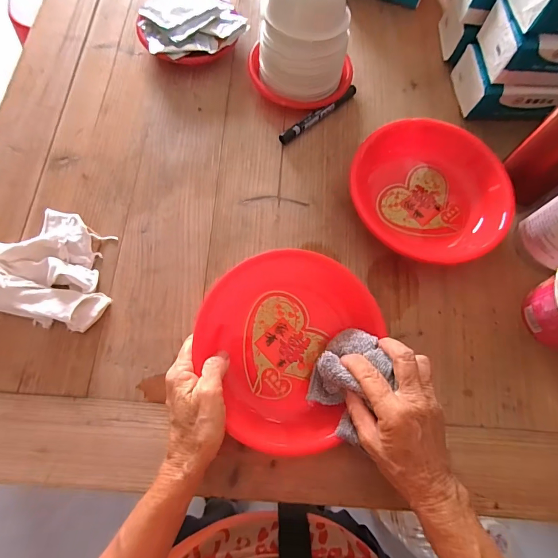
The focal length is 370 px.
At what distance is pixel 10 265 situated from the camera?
0.402 m

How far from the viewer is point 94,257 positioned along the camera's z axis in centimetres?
42.2

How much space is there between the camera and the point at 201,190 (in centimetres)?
46.2

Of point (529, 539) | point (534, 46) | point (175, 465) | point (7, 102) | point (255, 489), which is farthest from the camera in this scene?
point (529, 539)

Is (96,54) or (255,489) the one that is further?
(96,54)

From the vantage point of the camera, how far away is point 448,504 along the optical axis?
0.289 m

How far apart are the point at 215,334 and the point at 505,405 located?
0.319 m

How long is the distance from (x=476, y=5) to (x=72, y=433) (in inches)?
27.36

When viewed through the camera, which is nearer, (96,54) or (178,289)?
(178,289)

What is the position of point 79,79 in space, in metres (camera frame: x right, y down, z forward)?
(-0.278, -0.278, 0.508)

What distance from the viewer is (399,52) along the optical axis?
0.560 m

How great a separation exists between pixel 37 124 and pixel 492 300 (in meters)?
0.614

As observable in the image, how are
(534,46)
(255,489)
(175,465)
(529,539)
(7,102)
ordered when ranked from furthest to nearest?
(529,539) > (7,102) > (534,46) > (255,489) > (175,465)

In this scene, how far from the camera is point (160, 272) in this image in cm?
42.6

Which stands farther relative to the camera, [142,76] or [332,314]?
[142,76]

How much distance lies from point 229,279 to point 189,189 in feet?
0.544

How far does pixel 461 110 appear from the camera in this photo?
51.6 cm

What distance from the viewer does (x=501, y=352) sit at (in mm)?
414

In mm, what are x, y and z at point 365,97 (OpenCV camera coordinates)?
(125, -260, 523)

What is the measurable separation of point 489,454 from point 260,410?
0.789ft

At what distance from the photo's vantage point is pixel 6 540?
3.309 ft

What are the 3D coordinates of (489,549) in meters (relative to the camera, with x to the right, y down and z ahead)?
(0.159, 0.205, 0.281)

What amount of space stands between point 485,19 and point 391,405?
0.502 meters
